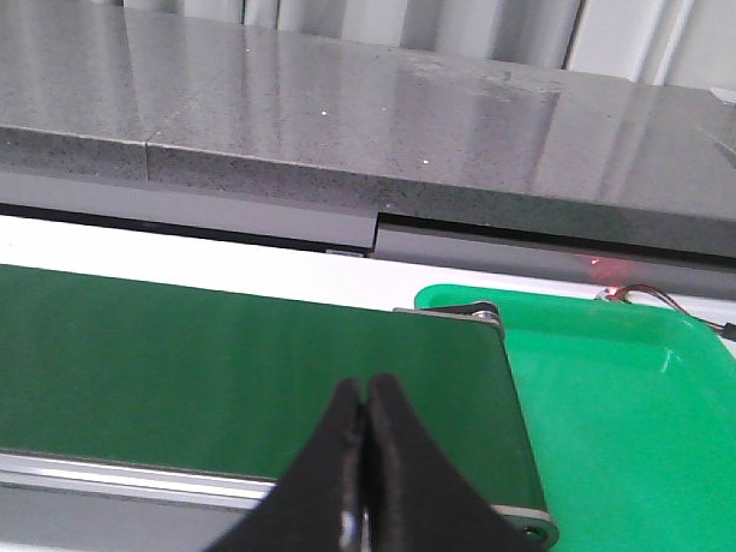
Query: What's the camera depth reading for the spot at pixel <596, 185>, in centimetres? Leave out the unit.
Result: 60.6
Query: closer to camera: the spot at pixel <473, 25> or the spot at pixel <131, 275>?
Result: spot at pixel <131, 275>
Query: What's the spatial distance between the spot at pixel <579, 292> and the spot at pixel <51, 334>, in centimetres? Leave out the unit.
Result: 48.0
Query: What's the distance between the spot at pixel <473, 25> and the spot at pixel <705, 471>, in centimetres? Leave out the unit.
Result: 86.9
